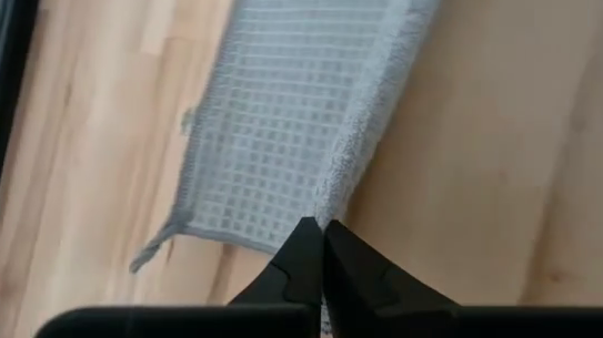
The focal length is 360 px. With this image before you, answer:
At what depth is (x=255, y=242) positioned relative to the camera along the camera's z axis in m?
0.191

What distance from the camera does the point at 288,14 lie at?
0.643 ft

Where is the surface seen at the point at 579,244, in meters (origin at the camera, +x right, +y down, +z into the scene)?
(0.109, 0.030, 0.143)

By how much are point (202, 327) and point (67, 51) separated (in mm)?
317

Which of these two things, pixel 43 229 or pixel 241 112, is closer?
pixel 241 112

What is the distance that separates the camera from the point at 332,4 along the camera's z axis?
18.6 cm

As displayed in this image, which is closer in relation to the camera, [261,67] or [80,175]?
[261,67]

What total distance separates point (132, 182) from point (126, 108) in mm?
53

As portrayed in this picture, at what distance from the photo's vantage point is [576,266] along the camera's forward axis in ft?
0.467

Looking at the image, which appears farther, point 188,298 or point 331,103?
point 188,298

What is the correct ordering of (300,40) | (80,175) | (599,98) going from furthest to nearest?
(80,175)
(300,40)
(599,98)

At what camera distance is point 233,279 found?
19.9 cm

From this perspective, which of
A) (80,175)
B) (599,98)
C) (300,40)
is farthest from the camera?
(80,175)

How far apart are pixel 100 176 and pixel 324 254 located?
22.0 centimetres

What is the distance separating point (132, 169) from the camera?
23.7cm

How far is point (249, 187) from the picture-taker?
0.194m

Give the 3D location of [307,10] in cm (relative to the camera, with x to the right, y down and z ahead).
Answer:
(0.3, -8.4, 19.1)

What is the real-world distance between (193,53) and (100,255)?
0.151 metres

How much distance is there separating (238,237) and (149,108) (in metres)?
0.111

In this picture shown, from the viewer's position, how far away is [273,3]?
200 millimetres

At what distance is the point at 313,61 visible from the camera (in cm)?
18.7

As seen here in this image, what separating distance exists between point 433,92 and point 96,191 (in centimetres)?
22.7

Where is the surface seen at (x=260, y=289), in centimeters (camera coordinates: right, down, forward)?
(-0.7, 2.2, 6.4)
